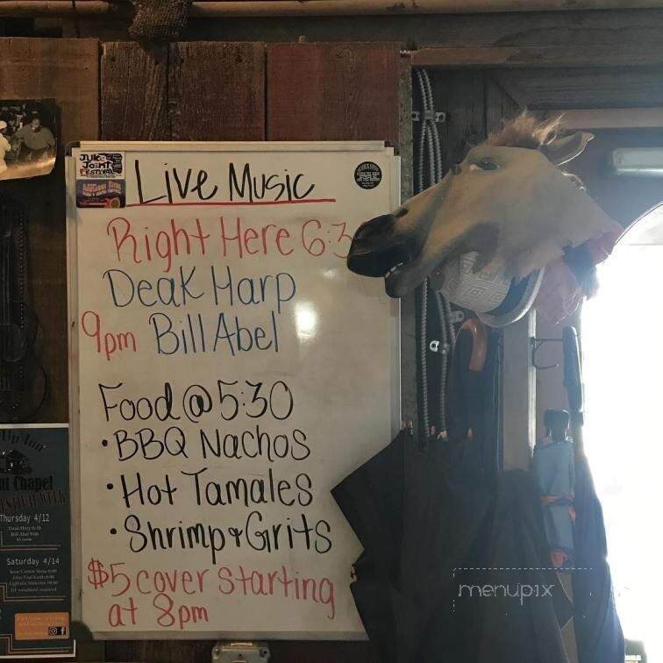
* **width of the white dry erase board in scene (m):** 0.60
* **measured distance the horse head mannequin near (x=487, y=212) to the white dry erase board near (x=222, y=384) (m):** 0.60
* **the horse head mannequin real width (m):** 0.20
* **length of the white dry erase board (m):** 0.90
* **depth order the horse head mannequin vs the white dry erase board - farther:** white dry erase board
